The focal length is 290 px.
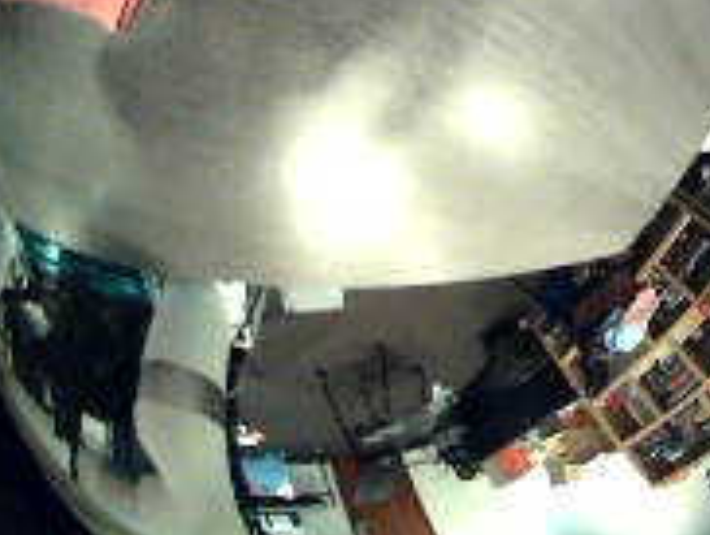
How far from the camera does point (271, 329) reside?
66.03 inches

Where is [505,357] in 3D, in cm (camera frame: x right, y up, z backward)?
(92.8, -65.0, -181.7)

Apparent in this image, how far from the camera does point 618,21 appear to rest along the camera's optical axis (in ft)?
0.329

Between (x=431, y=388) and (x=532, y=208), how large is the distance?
8.513 ft

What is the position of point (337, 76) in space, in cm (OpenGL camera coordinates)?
(-1.8, 10.4, -14.9)

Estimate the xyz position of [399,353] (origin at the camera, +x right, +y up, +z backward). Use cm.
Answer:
(26.8, -57.5, -202.1)

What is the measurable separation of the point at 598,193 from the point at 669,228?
1856 millimetres

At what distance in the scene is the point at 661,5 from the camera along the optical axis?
0.078m

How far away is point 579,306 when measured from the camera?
3.718 feet

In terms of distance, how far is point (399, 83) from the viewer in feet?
0.497

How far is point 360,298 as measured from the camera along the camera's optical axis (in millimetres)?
1557

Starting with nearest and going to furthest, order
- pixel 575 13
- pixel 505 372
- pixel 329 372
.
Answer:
pixel 575 13, pixel 505 372, pixel 329 372

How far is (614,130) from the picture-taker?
0.172 m

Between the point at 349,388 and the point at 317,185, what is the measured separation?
2.314 metres

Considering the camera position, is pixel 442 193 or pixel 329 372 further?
pixel 329 372

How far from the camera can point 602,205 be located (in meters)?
0.241

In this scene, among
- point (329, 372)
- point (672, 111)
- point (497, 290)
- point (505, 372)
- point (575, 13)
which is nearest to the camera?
point (575, 13)

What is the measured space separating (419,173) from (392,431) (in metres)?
1.918

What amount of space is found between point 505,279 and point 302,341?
1.220 m

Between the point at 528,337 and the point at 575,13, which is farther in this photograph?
the point at 528,337

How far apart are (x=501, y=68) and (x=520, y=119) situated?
4.4 cm

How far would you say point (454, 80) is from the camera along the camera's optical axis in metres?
0.148

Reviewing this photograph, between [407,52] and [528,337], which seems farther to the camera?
[528,337]
